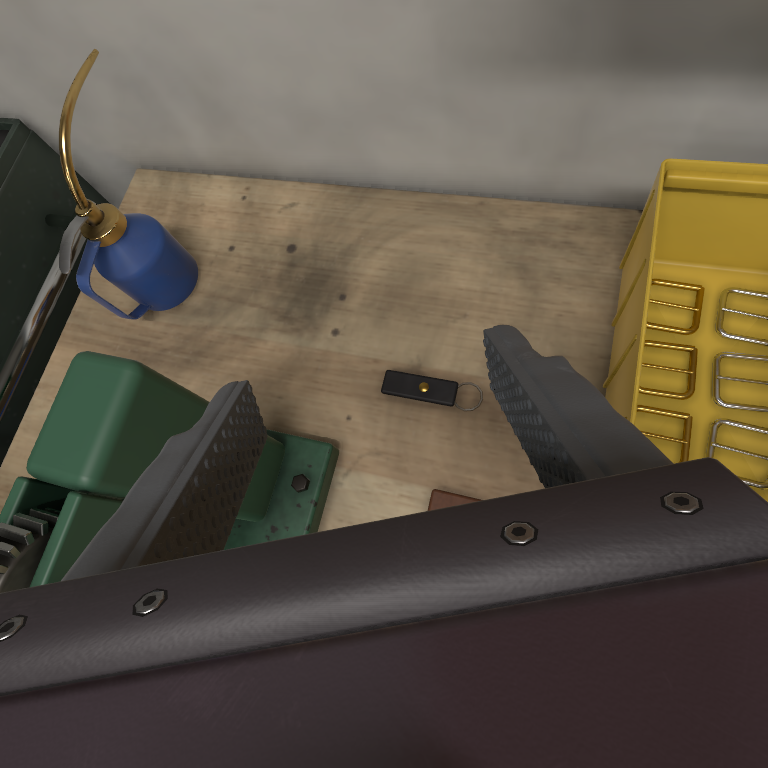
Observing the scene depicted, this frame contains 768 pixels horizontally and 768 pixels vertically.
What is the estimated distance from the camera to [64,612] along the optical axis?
0.07m

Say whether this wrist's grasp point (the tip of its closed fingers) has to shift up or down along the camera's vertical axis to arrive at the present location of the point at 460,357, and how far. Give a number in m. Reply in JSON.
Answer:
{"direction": "up", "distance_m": 0.025}

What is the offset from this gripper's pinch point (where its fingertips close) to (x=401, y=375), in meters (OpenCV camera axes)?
(0.021, -0.008, 0.295)

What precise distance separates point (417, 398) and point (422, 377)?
20mm

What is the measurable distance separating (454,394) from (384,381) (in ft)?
0.22

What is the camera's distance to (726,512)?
0.06 metres

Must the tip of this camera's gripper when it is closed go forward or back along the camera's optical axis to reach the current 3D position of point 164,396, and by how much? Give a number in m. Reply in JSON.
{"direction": "forward", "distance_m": 0.098}

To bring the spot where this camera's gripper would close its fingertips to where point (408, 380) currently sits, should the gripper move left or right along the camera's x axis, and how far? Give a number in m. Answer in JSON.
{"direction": "right", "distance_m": 0.027}

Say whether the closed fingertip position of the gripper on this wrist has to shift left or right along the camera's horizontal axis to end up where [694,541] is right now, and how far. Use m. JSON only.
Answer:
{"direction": "right", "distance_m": 0.040}

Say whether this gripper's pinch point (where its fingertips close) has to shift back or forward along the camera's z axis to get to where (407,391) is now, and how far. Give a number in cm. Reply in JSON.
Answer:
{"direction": "forward", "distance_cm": 28.9}

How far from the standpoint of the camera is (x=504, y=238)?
1.688 feet

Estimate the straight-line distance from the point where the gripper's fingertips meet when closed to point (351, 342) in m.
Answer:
0.33

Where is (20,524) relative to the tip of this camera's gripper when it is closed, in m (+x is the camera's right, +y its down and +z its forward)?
(-0.166, 0.065, 0.056)

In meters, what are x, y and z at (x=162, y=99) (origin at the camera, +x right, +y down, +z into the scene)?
(-0.223, -0.286, 0.519)

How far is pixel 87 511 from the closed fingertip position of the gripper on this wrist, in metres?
0.16

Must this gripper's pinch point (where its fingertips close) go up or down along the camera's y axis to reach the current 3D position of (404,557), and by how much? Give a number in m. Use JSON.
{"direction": "down", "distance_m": 0.022}

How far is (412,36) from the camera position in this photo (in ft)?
1.27

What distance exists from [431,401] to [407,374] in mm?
35

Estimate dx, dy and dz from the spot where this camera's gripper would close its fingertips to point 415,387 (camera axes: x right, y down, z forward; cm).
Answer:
(3.4, 0.3, 28.9)

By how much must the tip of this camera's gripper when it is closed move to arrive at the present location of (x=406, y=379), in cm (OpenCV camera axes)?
(2.5, -0.4, 29.3)
